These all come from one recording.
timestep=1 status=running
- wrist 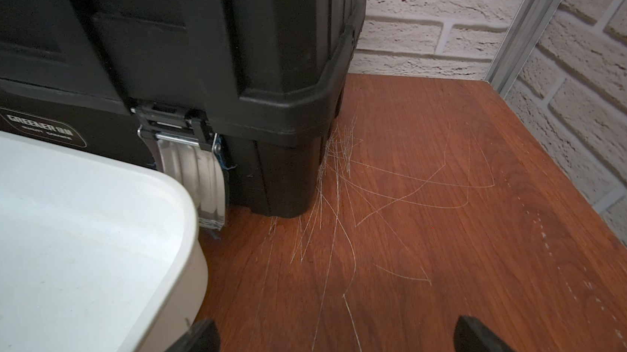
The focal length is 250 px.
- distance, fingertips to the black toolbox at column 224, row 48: 11.6 centimeters.
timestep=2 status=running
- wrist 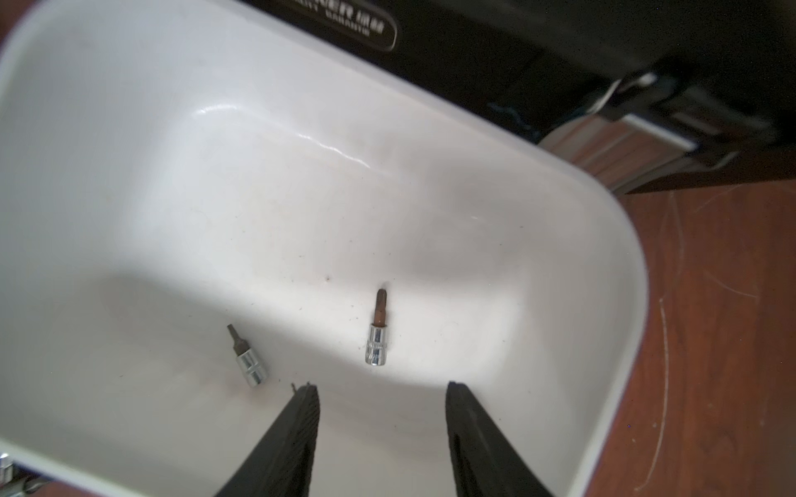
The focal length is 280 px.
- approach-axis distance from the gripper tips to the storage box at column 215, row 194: 8.1 centimeters.
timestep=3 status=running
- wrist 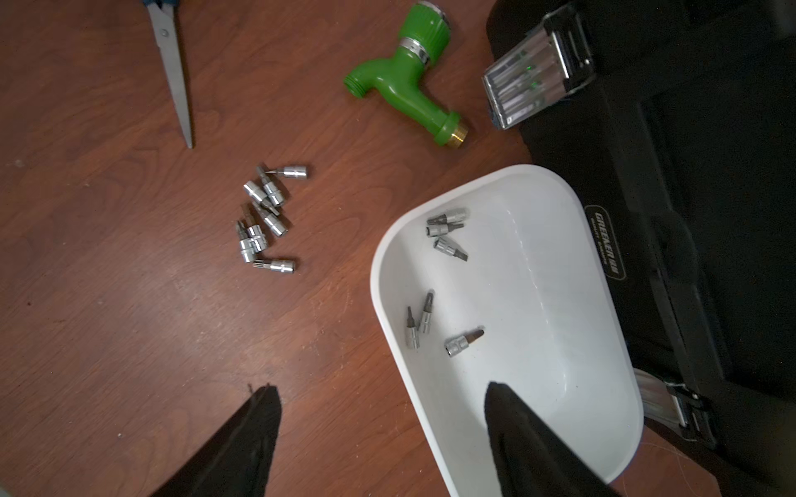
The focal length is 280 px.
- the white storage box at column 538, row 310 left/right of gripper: Right.
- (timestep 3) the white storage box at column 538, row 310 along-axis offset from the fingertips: 15.2 centimeters.
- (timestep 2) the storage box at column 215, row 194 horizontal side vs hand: Left.
